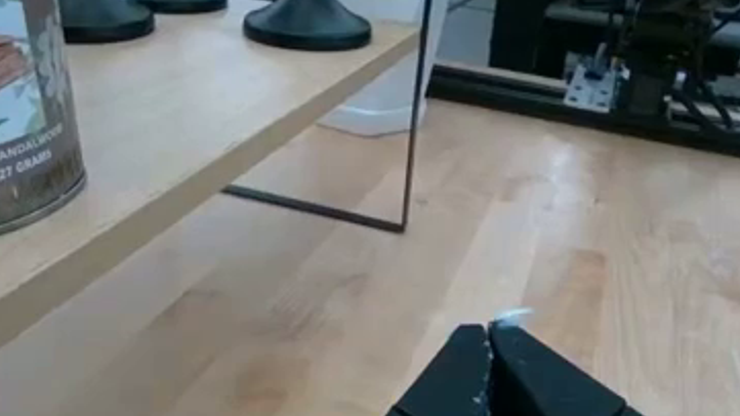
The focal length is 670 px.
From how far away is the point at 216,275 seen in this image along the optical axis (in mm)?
418

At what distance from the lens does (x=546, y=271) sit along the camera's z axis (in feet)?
1.468

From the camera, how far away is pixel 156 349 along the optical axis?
1.152 feet

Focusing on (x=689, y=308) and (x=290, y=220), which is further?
(x=290, y=220)

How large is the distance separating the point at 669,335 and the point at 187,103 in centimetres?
30.9

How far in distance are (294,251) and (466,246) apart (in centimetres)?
12.2

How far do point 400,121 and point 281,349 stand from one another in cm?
35.2

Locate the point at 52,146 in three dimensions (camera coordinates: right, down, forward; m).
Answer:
(-0.079, -0.015, 0.172)

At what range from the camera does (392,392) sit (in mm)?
334

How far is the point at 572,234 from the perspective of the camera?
1.641 ft

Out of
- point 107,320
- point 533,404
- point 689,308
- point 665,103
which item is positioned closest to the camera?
point 533,404

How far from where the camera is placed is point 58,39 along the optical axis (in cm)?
17.2

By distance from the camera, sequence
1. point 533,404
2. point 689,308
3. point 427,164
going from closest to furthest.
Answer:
point 533,404
point 689,308
point 427,164

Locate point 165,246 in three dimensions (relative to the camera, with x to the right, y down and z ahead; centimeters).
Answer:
(-13.3, 2.6, 44.3)

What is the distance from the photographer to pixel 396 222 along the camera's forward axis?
49.7cm

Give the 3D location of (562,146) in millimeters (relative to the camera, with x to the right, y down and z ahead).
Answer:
(198, -63, 672)

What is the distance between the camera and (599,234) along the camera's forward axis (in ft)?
1.650

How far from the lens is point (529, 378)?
81mm

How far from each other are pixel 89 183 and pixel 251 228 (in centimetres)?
28.2

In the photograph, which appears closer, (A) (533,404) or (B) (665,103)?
(A) (533,404)

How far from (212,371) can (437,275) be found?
162 millimetres

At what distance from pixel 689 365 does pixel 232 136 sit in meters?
0.291

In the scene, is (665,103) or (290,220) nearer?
(290,220)
